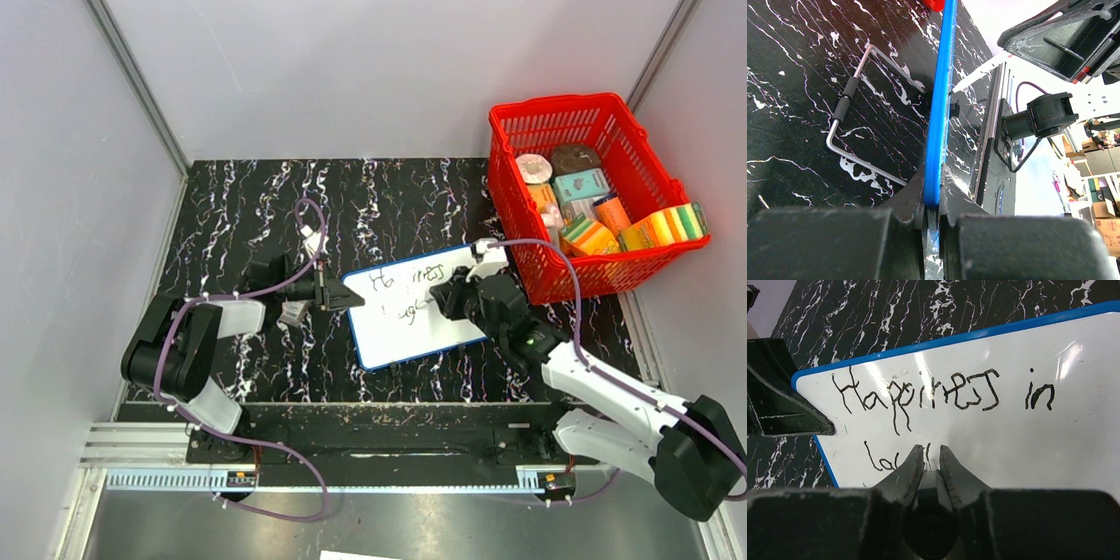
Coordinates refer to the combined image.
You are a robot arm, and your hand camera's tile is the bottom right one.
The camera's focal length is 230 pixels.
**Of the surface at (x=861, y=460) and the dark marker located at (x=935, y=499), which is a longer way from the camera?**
surface at (x=861, y=460)

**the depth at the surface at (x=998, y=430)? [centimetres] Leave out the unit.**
18.0

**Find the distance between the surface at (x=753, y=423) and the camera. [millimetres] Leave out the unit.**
242

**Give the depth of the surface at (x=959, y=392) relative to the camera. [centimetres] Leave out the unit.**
18.0

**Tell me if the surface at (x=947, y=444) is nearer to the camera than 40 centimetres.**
yes

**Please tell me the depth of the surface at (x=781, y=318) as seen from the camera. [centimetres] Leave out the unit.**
61.5

